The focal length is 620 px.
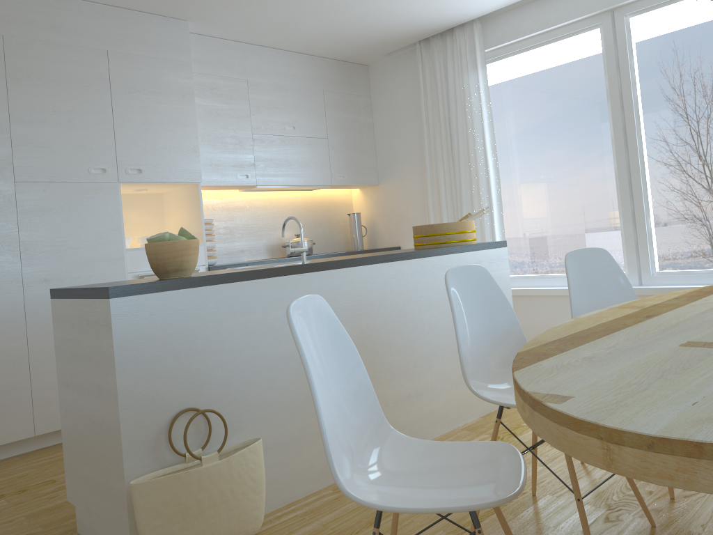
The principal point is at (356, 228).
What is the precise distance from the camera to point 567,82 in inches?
180

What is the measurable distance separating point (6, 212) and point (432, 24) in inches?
131

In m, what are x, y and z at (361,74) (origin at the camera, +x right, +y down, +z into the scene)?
(0.05, -1.46, 5.84)

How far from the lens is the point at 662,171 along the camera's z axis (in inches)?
162

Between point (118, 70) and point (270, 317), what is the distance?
7.78ft

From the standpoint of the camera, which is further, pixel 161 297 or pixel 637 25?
pixel 637 25

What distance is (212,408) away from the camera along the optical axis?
2.28m

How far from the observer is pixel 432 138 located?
5.31 metres

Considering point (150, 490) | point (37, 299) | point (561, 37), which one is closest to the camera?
point (150, 490)

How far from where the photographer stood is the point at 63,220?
369cm

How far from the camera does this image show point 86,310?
221cm

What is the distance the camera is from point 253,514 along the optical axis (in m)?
2.21

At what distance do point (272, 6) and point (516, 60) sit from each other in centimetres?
195

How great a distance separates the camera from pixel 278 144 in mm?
5092

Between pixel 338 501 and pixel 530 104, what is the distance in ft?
11.2

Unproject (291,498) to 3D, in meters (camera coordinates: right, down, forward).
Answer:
(-0.26, 1.09, 2.49)

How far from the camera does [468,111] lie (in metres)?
5.00

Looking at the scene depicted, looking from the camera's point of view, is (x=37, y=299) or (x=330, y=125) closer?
(x=37, y=299)

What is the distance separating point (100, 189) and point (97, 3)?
1.20 metres

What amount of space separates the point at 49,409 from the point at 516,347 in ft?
9.01

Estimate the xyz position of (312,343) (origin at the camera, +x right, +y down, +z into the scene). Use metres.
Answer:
(-0.11, 0.28, 1.49)

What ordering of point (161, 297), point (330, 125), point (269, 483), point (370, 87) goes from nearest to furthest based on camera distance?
point (161, 297)
point (269, 483)
point (330, 125)
point (370, 87)
